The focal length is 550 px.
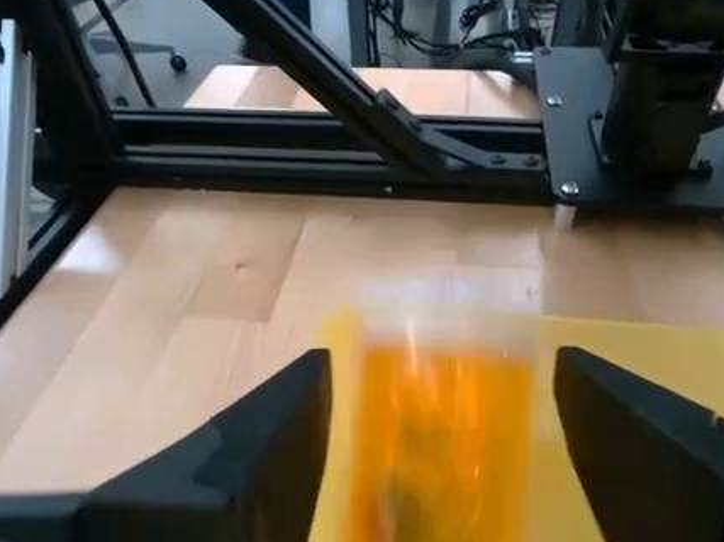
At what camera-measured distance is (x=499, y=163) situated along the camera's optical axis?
1.079 feet

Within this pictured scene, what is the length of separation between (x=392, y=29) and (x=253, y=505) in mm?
2169

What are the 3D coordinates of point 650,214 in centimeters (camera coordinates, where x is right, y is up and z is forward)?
(17.5, 3.5, 32.3)

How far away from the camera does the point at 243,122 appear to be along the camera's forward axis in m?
0.389

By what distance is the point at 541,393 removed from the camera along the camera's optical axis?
0.776 feet

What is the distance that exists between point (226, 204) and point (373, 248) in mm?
105

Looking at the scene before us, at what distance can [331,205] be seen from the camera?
350 mm

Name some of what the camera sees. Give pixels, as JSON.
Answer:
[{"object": "orange bottle", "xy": [438, 444]}]

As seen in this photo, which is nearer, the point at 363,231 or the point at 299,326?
the point at 299,326

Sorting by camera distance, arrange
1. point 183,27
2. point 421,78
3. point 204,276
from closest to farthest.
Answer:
point 204,276
point 421,78
point 183,27

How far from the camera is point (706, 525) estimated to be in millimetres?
60

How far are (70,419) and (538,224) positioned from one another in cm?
26.3

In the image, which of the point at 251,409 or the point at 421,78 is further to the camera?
the point at 421,78

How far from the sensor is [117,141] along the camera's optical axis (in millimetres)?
371

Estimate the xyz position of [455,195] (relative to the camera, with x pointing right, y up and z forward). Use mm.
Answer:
(59, 47, 341)

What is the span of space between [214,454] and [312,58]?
26.4 cm

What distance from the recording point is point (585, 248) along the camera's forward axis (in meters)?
0.306

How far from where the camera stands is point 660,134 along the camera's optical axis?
0.300 m
